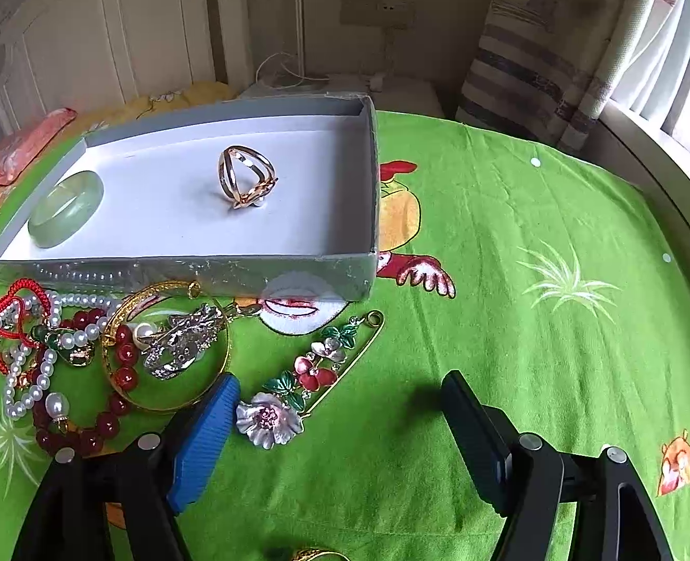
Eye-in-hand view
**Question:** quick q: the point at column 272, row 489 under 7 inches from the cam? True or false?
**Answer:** True.

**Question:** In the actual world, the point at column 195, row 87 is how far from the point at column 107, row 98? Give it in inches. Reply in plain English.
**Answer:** The distance of the point at column 195, row 87 from the point at column 107, row 98 is about 17.8 inches.

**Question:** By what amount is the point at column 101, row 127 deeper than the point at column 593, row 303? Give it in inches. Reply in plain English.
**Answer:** The point at column 101, row 127 is more remote from the camera than the point at column 593, row 303 by 22.0 inches.

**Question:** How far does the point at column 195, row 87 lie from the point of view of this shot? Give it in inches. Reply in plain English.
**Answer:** The point at column 195, row 87 has a depth from the camera of 29.7 inches.

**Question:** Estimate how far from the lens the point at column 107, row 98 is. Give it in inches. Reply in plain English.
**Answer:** In camera coordinates, the point at column 107, row 98 has a depth of 31.7 inches.

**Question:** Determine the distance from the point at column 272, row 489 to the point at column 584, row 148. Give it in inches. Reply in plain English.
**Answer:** A straight line from the point at column 272, row 489 to the point at column 584, row 148 would be 20.8 inches long.

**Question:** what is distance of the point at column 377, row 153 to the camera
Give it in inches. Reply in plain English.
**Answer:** The depth at the point at column 377, row 153 is 6.4 inches.

